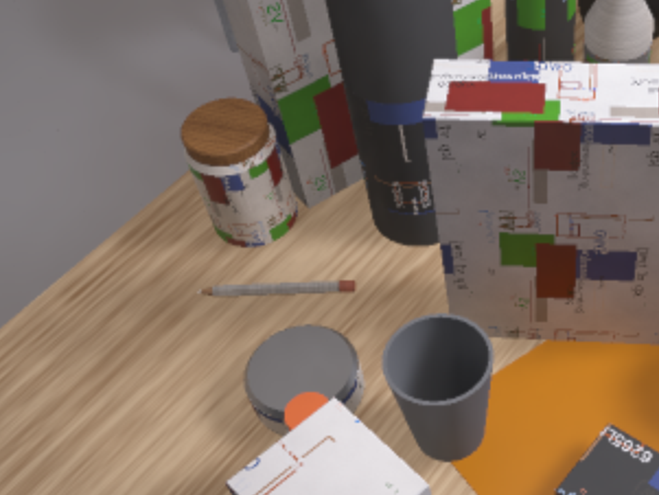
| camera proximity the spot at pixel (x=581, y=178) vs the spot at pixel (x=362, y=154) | The spot at pixel (x=581, y=178). |
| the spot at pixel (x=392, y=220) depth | 80 centimetres. |
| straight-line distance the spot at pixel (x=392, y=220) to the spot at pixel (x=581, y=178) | 24 centimetres. |
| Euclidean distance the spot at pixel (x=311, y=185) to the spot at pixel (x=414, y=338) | 24 centimetres. |
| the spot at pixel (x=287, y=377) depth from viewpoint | 71 centimetres. |
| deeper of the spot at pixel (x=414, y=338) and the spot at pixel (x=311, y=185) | The spot at pixel (x=311, y=185). |
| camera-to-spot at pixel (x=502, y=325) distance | 72 centimetres. |
